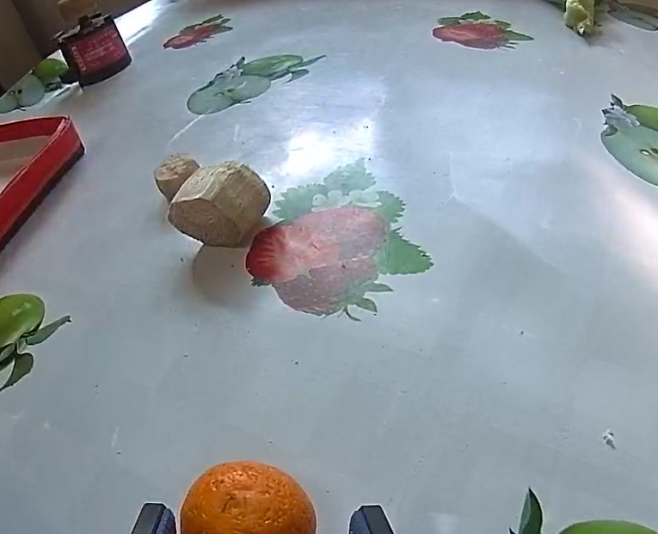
### What's farther from the viewpoint: the orange located at (249, 526) or pixel (648, 322)? Format: JSON
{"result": "pixel (648, 322)"}

### How far from the camera would you say pixel (99, 168) is (cm)? Format: JSON
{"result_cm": 31.5}

### How far is pixel (179, 461) from me, looking through this camera (cm)? Format: JSON
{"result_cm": 15.7}

### please estimate depth for pixel (27, 90)
Report lengths in cm. Format: JSON
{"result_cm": 46.2}

### How far into the scene is pixel (448, 226), counting from the camera (cm)? Format: JSON
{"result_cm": 21.6}

